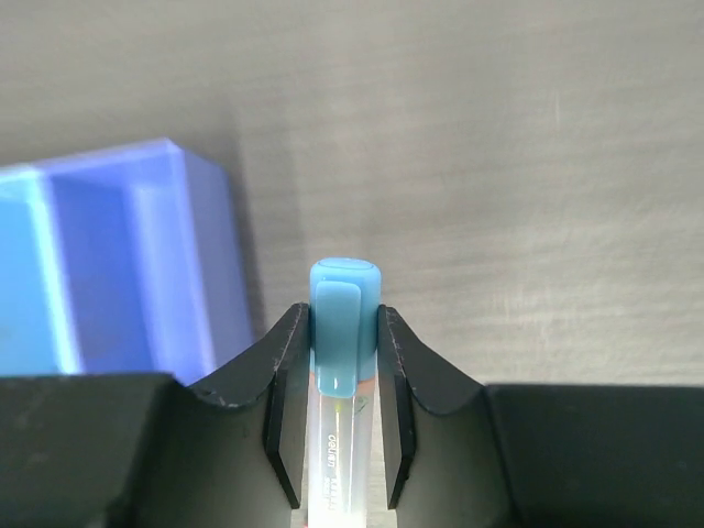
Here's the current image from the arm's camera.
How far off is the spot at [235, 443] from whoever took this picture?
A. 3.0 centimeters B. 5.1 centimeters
B
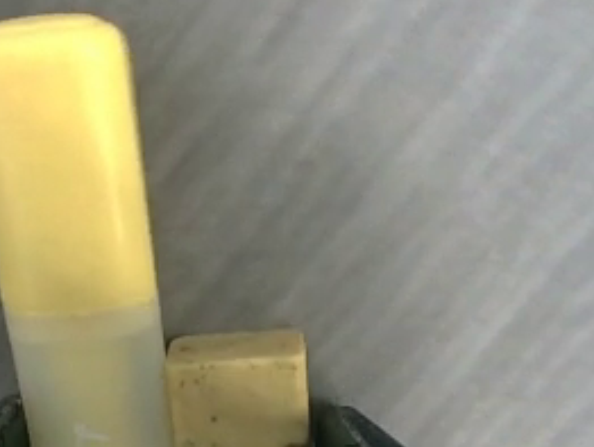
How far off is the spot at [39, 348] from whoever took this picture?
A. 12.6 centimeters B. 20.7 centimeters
A
